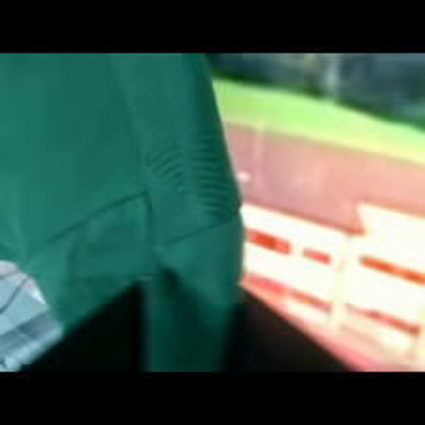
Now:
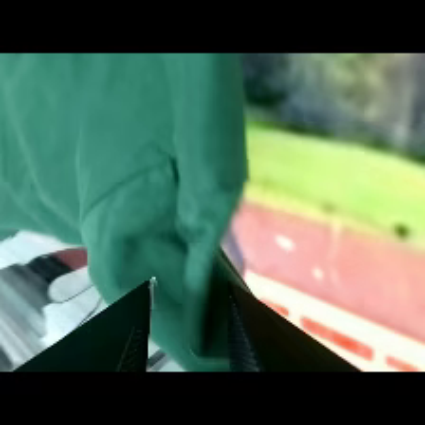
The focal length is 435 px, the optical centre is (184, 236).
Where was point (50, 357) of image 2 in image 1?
on the gripper
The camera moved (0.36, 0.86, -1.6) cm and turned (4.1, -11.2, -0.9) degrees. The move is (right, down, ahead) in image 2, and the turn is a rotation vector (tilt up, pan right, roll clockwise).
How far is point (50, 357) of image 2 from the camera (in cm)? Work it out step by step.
In image 1: it moves with the camera, so can't triangulate
Depth ~ 13.4 cm
